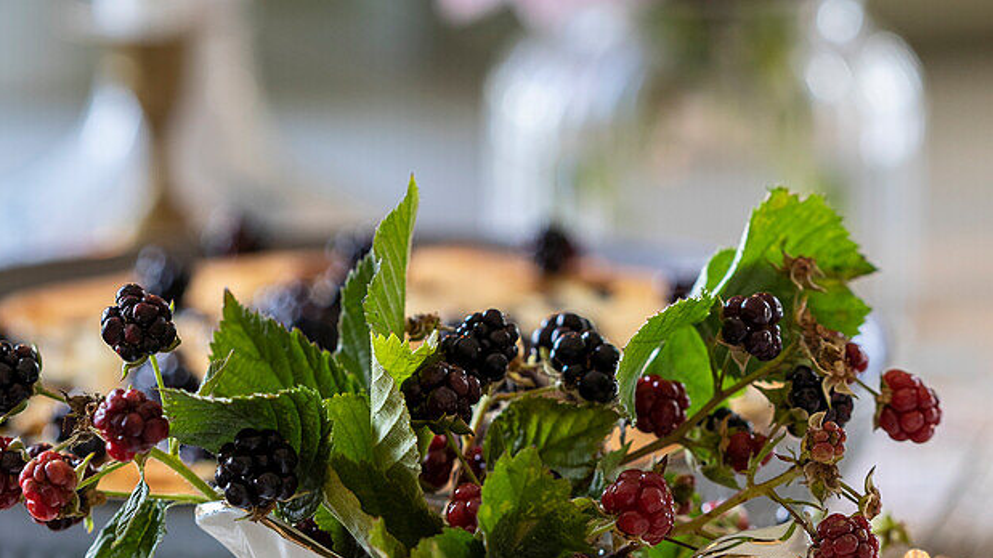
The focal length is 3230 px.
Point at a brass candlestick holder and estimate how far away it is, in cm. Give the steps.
Location: (156, 121)
Opposite edges: (145, 34), (166, 241)
Size in pixels = sqrt((166 - 145)^2 + (241 - 34)^2) = 208 px
True size: about 6.6 cm
Distance from the camera = focal length * true size / size in pixels = 3230 * 6.6 / 208 = 102.5 cm
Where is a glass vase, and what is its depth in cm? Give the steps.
Location: (713, 116)
Opposite edges: (486, 122), (921, 113)
Size in pixels = sqrt((921 - 486)^2 + (122 - 113)^2) = 435 px
True size: about 14.3 cm
Distance from the camera = focal length * true size / size in pixels = 3230 * 14.3 / 435 = 106.2 cm
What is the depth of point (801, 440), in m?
0.649
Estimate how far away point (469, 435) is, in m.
0.655
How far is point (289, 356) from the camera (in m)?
0.663
